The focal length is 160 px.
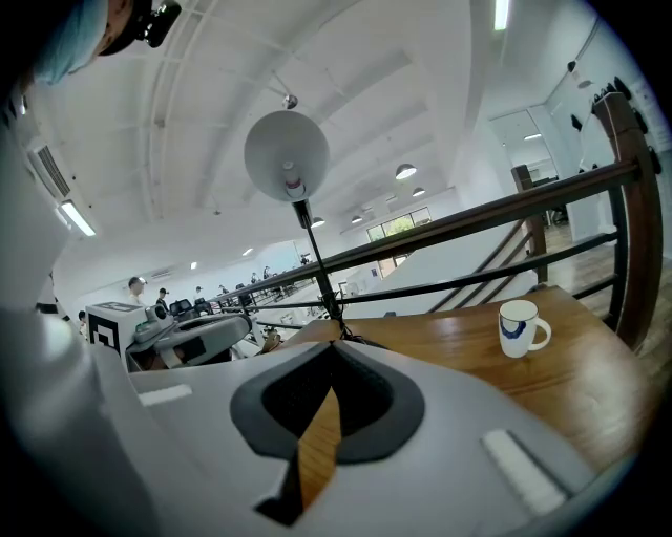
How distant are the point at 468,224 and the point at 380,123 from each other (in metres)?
4.688

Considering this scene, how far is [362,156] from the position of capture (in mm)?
4576

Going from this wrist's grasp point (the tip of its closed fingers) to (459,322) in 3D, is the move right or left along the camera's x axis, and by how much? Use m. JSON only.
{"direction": "right", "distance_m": 0.437}

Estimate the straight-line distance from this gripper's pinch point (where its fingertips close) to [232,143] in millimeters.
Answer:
4315

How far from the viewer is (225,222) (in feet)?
16.025

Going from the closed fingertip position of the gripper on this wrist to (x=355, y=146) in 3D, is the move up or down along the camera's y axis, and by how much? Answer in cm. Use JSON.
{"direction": "up", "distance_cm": 358.1}

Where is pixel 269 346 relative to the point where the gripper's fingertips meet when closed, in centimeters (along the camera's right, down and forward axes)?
(-40.2, 47.5, 81.4)

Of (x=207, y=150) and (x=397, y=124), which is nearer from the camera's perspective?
(x=207, y=150)

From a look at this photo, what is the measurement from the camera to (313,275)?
0.984 m

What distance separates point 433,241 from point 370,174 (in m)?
6.224

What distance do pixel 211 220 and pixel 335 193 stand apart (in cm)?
493.7

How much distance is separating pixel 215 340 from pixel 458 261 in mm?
2557

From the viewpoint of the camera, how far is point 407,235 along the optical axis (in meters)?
0.619

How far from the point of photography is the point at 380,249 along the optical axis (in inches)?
27.58

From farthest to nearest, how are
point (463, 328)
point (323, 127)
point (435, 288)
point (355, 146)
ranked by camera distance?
point (355, 146)
point (323, 127)
point (435, 288)
point (463, 328)

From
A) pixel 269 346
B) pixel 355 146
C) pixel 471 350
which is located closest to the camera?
pixel 471 350

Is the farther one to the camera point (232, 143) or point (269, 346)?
point (232, 143)

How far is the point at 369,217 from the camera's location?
770.2cm

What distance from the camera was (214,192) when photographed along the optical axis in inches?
151.28

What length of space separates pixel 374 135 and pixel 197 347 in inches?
213.43

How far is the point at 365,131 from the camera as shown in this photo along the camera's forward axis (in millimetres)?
3546

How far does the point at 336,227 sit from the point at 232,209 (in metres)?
4.723

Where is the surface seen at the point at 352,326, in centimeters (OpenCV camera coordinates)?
(9.5, 30.2, 74.2)

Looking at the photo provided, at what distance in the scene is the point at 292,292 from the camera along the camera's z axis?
7323mm

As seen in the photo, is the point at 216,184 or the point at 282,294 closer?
the point at 216,184

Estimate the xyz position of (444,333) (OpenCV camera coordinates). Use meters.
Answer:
(0.362, 0.221, 0.430)

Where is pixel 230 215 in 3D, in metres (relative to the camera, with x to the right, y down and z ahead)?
(-3.535, -1.713, 4.822)
